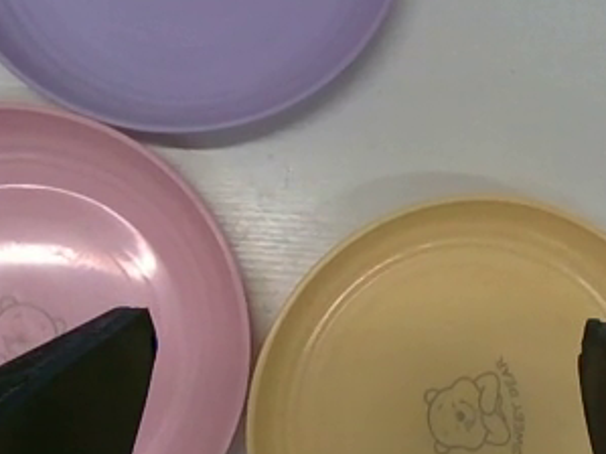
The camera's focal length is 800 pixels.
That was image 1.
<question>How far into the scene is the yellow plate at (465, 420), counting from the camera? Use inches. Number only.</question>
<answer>13.8</answer>
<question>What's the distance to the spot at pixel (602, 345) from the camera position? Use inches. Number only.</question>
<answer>5.0</answer>
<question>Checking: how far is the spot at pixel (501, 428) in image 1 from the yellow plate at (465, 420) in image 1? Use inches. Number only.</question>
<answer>0.7</answer>
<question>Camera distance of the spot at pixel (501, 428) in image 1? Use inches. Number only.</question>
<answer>13.8</answer>
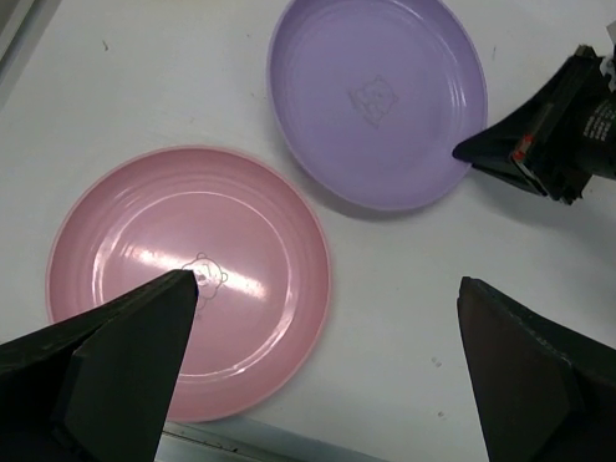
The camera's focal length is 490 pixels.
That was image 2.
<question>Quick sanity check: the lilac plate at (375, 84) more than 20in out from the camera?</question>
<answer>no</answer>
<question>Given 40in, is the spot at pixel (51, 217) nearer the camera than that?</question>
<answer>yes</answer>
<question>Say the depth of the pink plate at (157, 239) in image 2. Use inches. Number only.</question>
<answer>14.9</answer>
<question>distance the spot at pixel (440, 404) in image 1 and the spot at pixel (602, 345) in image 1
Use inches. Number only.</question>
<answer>9.2</answer>
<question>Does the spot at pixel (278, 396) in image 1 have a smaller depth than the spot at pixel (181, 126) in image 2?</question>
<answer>yes</answer>
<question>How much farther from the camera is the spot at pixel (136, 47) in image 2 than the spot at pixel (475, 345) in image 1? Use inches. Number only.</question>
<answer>2.2</answer>
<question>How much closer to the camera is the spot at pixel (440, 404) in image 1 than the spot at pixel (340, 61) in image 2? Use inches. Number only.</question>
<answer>3.1</answer>
